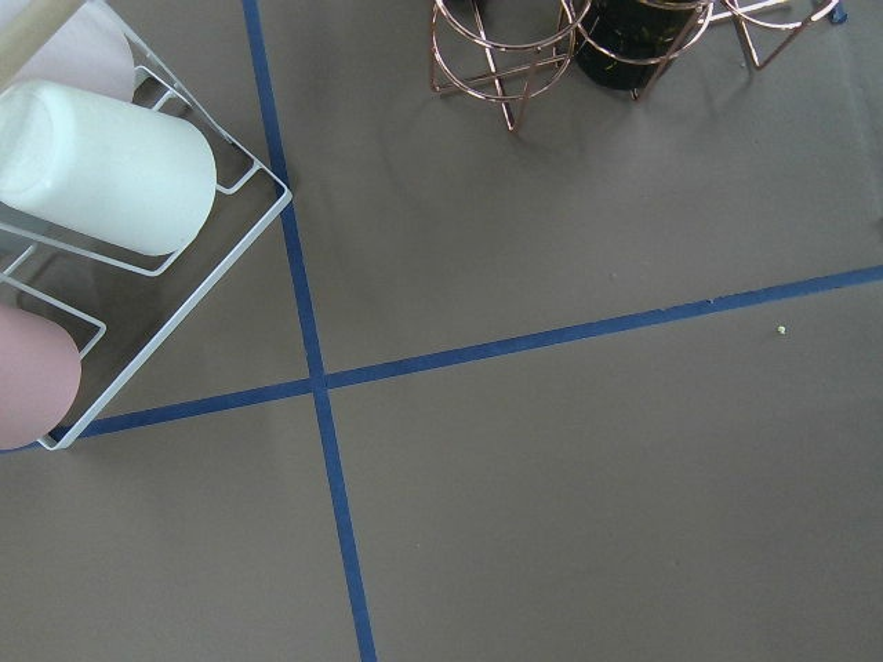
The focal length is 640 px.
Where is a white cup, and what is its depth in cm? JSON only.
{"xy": [120, 173], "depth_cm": 29.0}
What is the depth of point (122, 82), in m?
0.339
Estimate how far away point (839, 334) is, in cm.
42.9
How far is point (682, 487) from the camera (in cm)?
42.0
